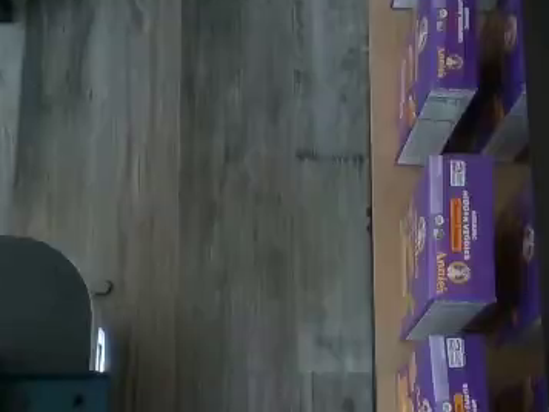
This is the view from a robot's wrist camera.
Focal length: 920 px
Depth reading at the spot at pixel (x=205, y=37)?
45.3 inches
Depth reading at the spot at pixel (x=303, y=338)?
41.2 inches
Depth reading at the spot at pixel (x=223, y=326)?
41.4 inches
